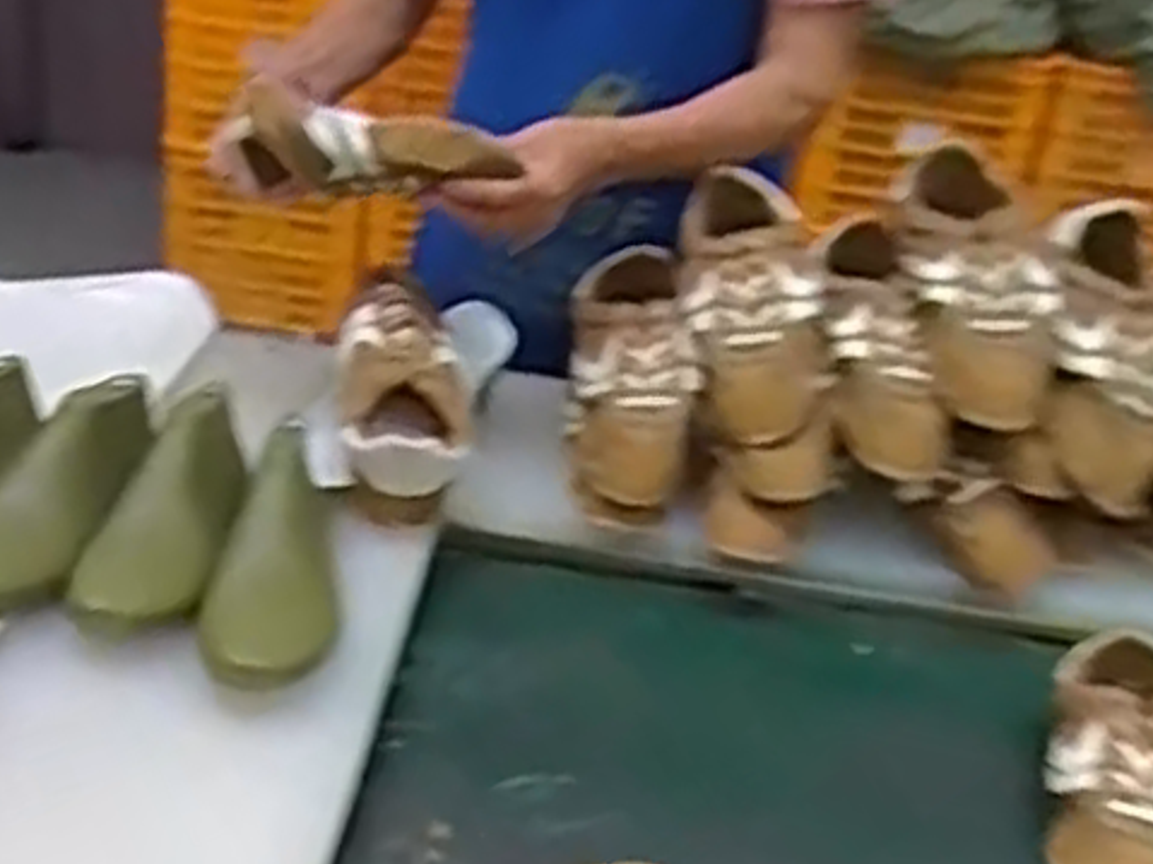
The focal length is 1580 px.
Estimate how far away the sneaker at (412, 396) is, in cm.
117.6
